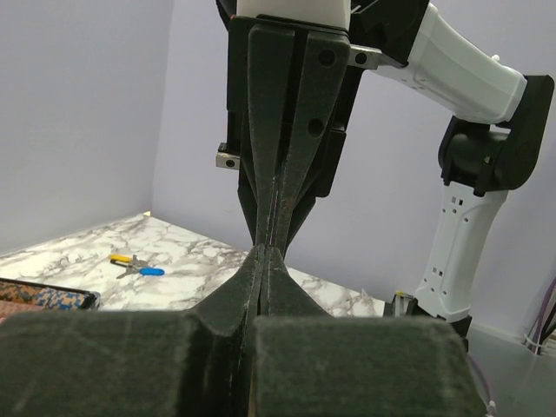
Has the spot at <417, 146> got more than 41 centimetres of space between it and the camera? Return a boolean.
True
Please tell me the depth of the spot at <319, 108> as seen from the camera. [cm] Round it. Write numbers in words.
Seventeen centimetres.
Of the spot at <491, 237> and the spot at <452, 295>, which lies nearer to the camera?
The spot at <452, 295>.
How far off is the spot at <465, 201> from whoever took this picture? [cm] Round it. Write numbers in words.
Forty-three centimetres.
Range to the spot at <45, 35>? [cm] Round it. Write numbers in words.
Sixty-one centimetres.
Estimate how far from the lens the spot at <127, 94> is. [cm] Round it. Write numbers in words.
Eighty-two centimetres.
